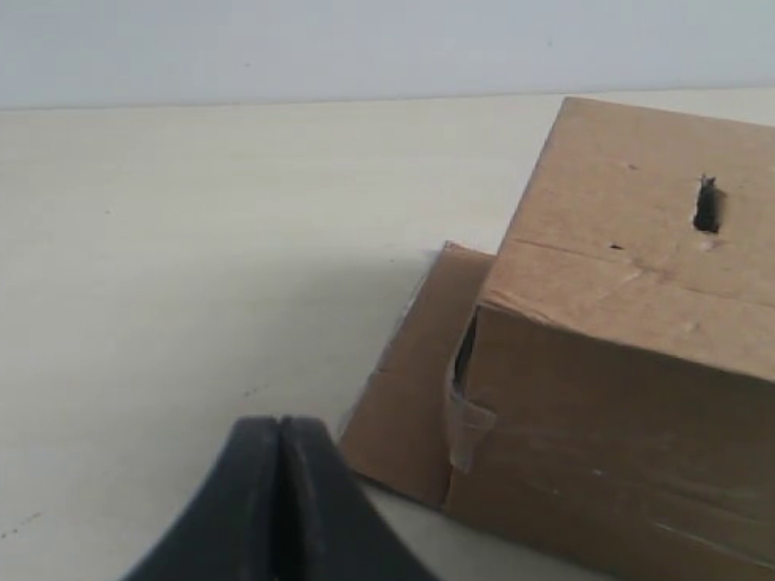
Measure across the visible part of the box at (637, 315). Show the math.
True size ≈ 21.5 cm
Endpoints: (554, 555), (706, 119)
Size in the image = √((706 - 554)² + (555 - 119)²) = 462 px
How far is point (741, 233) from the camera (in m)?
0.296
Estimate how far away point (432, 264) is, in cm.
46.8
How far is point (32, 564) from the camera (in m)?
0.309
